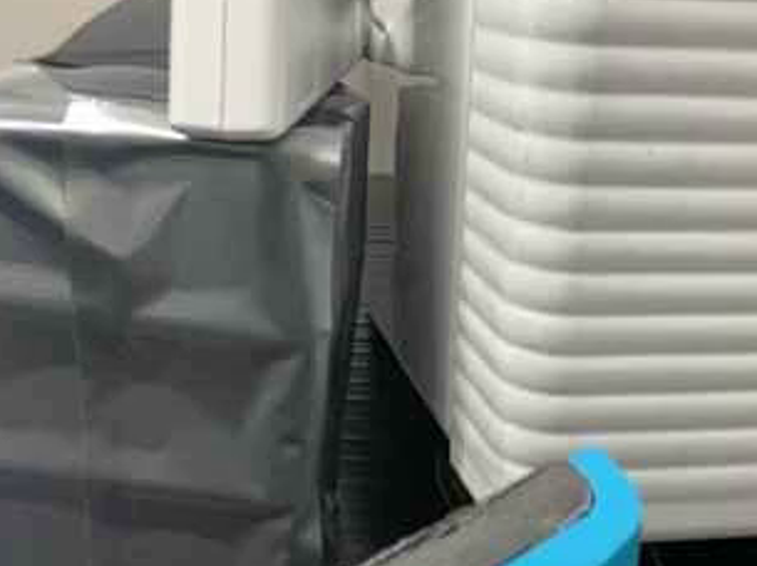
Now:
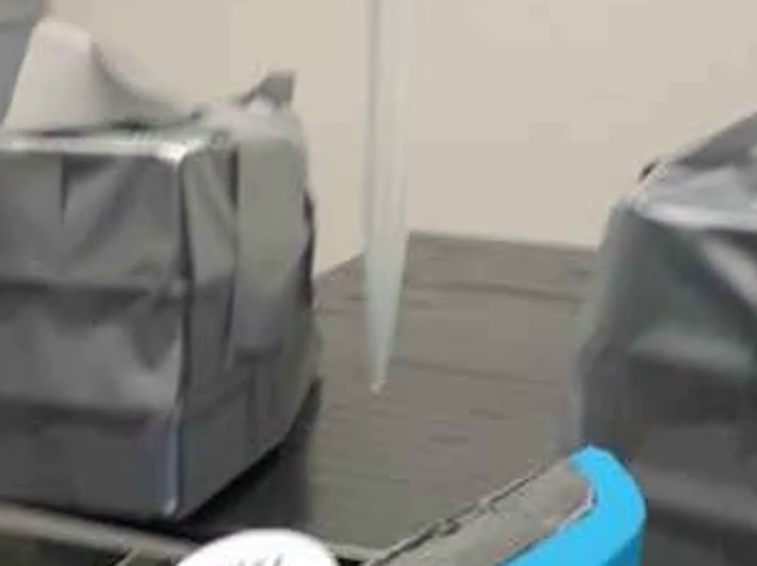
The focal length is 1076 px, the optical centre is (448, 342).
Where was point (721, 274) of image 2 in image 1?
[20, 189]
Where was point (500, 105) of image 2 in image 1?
[39, 6]
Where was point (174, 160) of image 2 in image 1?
out of view
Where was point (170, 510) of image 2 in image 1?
out of view
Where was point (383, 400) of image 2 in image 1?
out of view
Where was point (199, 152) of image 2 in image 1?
out of view
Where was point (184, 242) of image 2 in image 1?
out of view
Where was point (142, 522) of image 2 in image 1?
out of view
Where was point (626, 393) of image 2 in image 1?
out of view
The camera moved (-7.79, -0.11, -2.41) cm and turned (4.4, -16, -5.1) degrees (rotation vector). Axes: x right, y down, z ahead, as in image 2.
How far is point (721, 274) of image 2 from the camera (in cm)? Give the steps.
Same point in image 1: (20, 189)
Lens distortion: small
Corrected for the turn = (20, 189) rotated by (-4.4, 16, 5.1) degrees = (353, 258)
Shift in x = 353 − 721 = -368 px
Pixels from centre = 353 − 448 = -95 px
Depth = (focal length × move right − pixels from centre × move ahead) / shift = (1076 × (-7.79) − (-95) × (-2.41)) / (-368) = (-8382.04 − 228.95) / (-368) = -8610.99 / (-368) = 23.4 cm
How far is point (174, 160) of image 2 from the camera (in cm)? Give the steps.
Same point in image 1: out of view, so can't triangulate
Depth ≈ 30.1 cm
